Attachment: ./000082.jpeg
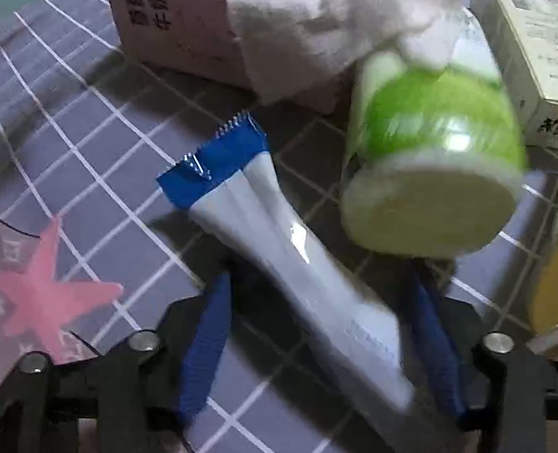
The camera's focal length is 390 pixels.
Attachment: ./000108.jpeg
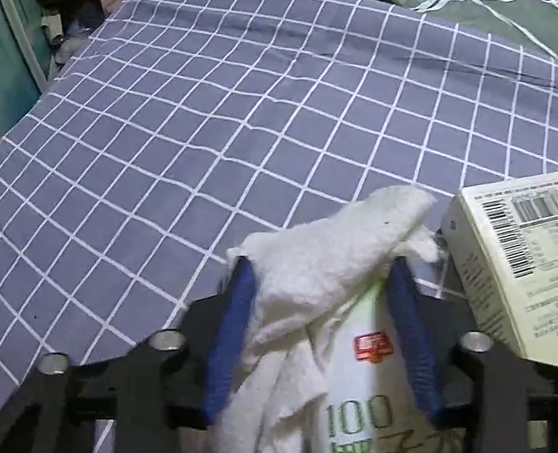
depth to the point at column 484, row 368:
6.6 cm.
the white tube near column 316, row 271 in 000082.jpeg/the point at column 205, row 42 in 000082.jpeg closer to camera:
The white tube near column 316, row 271 in 000082.jpeg.
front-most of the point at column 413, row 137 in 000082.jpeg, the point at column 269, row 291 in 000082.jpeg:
The point at column 413, row 137 in 000082.jpeg.
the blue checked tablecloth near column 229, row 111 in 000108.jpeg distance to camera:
23.5 cm.
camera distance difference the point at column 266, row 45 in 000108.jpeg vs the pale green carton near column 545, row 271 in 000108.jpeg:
14.0 cm.
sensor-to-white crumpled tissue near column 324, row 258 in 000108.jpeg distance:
11.7 cm.
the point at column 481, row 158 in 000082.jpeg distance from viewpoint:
7.9 cm.
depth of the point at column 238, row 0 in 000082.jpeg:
11.7 cm.
